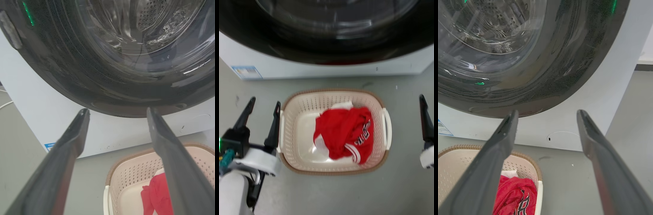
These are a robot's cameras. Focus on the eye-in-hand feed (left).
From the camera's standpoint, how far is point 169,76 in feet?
1.058

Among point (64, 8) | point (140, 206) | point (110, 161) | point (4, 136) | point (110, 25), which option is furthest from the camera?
point (4, 136)

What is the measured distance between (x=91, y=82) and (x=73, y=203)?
14.73 inches

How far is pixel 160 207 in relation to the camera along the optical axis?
0.364m

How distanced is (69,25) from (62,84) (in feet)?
0.316

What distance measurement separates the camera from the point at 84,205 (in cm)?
43.8

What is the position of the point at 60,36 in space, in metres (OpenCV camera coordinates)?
(-0.072, -0.109, 0.228)

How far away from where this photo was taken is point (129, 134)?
0.476 m

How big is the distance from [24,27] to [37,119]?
0.712 ft

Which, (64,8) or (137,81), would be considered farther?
(137,81)

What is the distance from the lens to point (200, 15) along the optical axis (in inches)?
11.17

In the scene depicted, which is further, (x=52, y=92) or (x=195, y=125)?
(x=195, y=125)

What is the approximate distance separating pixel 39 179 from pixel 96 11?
0.916 feet

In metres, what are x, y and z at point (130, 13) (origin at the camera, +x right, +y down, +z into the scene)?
(0.047, -0.189, 0.282)

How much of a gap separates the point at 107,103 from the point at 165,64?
162 millimetres

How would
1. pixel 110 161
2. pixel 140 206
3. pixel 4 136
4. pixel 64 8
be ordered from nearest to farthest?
pixel 64 8 < pixel 140 206 < pixel 110 161 < pixel 4 136

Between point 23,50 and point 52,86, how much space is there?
7.1 centimetres

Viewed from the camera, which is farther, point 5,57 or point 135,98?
point 135,98

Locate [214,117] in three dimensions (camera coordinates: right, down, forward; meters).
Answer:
(0.396, 0.039, 0.501)

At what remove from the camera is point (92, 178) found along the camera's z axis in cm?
49.3

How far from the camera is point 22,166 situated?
0.552 m

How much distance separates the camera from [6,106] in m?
0.810

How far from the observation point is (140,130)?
472mm
